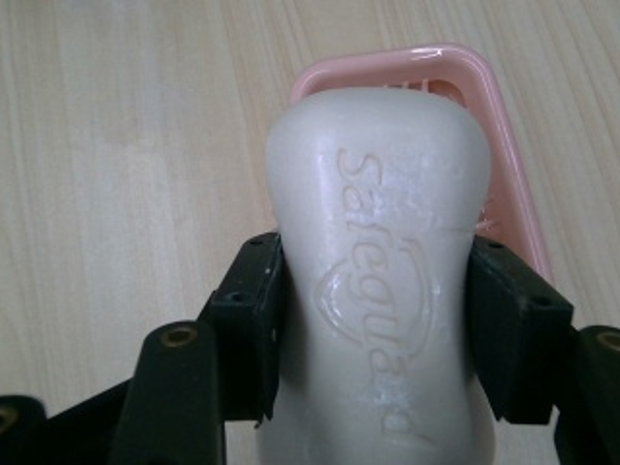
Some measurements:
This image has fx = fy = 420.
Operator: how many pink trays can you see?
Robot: just one
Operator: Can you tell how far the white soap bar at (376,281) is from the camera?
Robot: The scene depth at the white soap bar at (376,281) is 7 cm.
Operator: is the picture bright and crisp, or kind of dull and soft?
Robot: it's a bit dull and soft, with slightly grainy detail.
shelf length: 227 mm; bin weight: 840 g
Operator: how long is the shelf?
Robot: the shelf is 227 mm long.
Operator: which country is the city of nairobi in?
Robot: nairobi is in kenya.
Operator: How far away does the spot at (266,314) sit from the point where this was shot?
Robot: The spot at (266,314) sits 7 cm from the camera.
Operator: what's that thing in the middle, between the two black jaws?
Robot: it's a pale bar of soap with lettering pressed into it.
